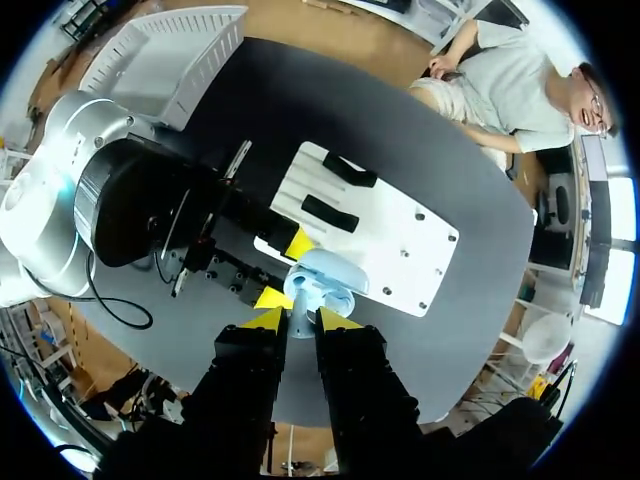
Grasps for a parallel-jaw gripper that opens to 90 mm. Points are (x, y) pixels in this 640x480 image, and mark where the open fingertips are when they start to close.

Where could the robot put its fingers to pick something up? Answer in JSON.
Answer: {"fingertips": [[178, 273], [202, 288]]}

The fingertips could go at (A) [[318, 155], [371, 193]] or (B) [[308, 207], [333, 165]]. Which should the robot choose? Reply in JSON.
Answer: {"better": "A", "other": "finger_hits_object"}

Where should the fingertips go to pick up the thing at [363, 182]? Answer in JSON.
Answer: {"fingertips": [[331, 193], [361, 155]]}

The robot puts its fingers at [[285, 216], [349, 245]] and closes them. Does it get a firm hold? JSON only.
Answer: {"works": false, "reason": "slips"}

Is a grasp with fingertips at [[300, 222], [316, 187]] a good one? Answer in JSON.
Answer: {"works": true}

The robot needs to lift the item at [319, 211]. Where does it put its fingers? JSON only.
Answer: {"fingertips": [[319, 229], [333, 199]]}

